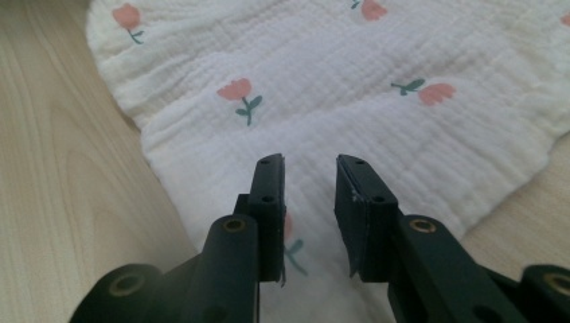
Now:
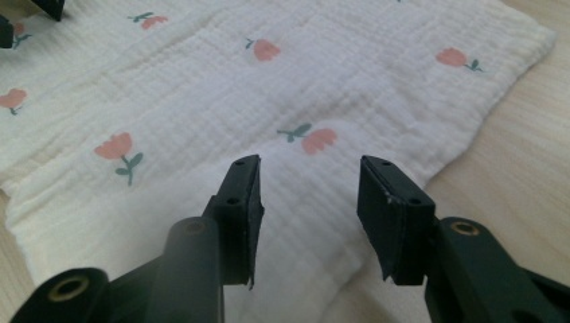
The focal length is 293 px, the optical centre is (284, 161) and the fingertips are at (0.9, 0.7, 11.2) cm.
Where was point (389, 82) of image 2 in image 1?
[507, 43]
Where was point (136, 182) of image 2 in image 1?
[254, 122]
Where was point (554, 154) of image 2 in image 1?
out of view
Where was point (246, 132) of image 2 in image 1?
[361, 83]
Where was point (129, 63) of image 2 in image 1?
[241, 16]
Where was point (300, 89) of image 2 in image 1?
[415, 45]
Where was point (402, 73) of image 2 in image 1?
[524, 33]
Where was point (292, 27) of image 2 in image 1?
out of view
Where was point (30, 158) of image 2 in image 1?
[159, 96]
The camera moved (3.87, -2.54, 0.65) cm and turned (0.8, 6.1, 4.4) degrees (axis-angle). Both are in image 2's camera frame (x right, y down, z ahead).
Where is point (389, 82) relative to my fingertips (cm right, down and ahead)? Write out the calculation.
In image 1: (507, 43)
Lens distortion: small
With the camera's turn undone = (507, 43) rotated by (-0.8, -6.1, -4.4) degrees = (452, 41)
Parallax in x = 452 − 389 = 63 px
Pixels from centre = 452 − 284 = 168 px
Depth = (focal length × move right − pixels from centre × move ahead) / parallax = (293 × 3.87 − 168 × 0.65) / 63 = (1133.91 − 109.2) / 63 = 1024.71 / 63 = 16.3 cm
Right of the camera = (x − centre x) × depth / focal length = (389 − 284) × 16.3 / 293 = 5.8 cm
Down from the camera = (y − centre y) × depth / focal length = (82 − 161) × 16.3 / 293 = -4.4 cm
From the fingertips = (right, down, depth) − fingertips = (5.8, -4.4, 16.3) − (0.9, 0.7, 11.2) = (4.9, -5.1, 5.1) cm
Between the fingers? no
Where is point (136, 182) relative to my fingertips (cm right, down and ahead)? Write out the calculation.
In image 1: (254, 122)
Lens distortion: small
With the camera's turn undone = (254, 122) rotated by (-0.8, -6.1, -4.4) degrees = (219, 129)
Parallax in x = 219 − 136 = 83 px
Pixels from centre = 219 − 284 = -65 px
Depth = (focal length × move right − pixels from centre × move ahead) / parallax = (293 × 3.87 − (-65) × 0.65) / 83 = (1133.91 − (-42.25)) / 83 = 1176.16 / 83 = 14.2 cm
Right of the camera = (x − centre x) × depth / focal length = (136 − 284) × 14.2 / 293 = -7.2 cm
Down from the camera = (y − centre y) × depth / focal length = (182 − 161) × 14.2 / 293 = 1.0 cm
From the fingertips = (right, down, depth) − fingertips = (-7.2, 1.0, 14.2) − (0.9, 0.7, 11.2) = (-8.1, 0.3, 3.0) cm
Between the fingers? no
